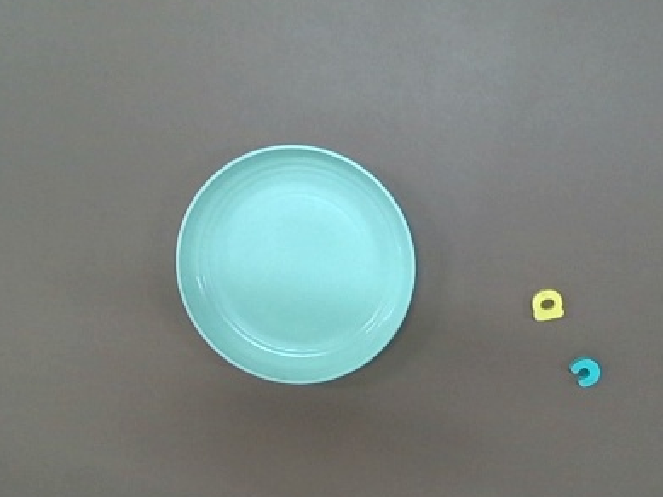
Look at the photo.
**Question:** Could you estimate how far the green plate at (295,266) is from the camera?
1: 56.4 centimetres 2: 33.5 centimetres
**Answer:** 1

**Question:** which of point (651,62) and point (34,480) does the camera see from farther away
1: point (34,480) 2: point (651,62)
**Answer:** 1

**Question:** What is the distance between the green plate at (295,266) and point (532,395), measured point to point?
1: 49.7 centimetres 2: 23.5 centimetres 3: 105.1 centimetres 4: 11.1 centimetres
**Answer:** 2

